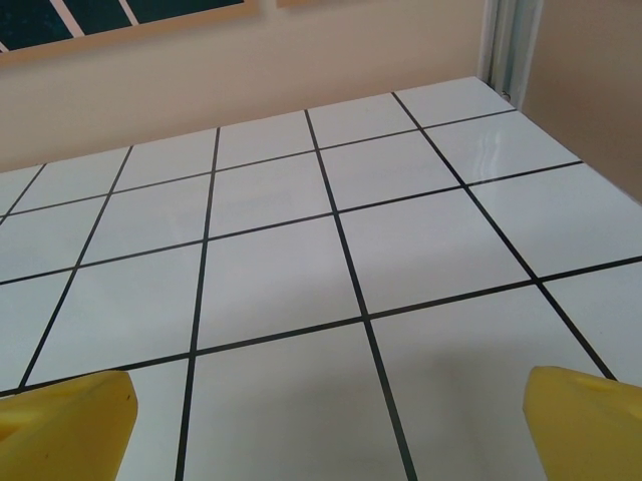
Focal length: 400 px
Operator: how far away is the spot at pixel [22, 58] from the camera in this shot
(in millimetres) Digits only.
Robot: 387
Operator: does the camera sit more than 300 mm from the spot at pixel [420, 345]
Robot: Nope.
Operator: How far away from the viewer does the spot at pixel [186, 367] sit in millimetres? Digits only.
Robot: 217
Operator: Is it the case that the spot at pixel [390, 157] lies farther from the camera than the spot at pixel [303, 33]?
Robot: Nope.
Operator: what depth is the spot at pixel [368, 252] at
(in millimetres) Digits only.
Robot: 262
